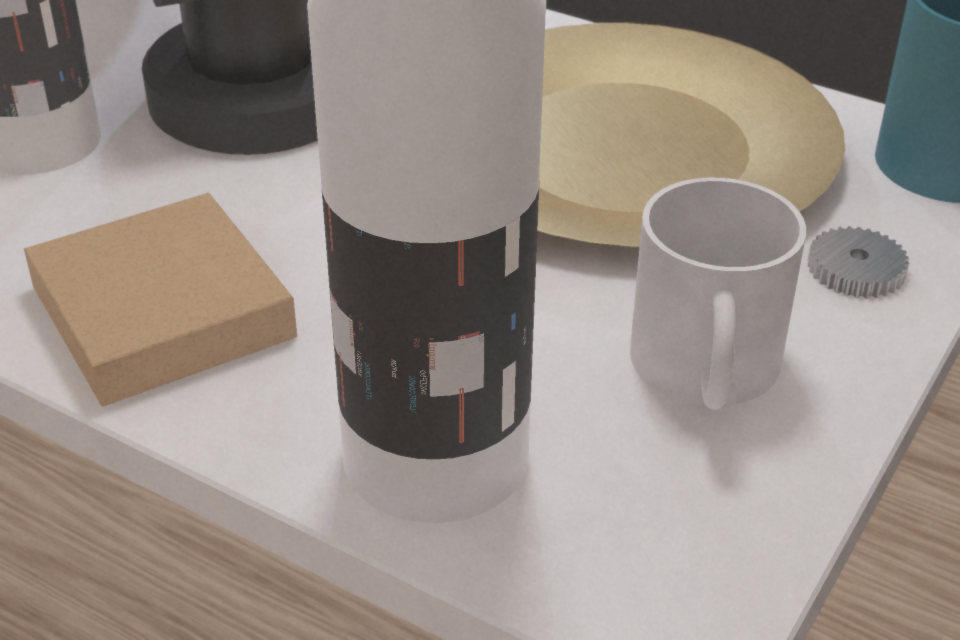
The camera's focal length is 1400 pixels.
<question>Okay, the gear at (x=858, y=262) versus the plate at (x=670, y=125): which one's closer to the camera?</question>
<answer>gear</answer>
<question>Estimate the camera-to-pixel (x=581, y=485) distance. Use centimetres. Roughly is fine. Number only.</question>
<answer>65</answer>
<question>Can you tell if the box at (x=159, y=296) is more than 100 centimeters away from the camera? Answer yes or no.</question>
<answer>No</answer>
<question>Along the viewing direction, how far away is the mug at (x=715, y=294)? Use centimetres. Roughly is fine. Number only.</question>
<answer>64</answer>
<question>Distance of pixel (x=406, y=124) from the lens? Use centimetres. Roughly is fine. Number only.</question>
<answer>50</answer>
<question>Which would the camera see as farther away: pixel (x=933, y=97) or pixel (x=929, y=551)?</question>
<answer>pixel (x=929, y=551)</answer>
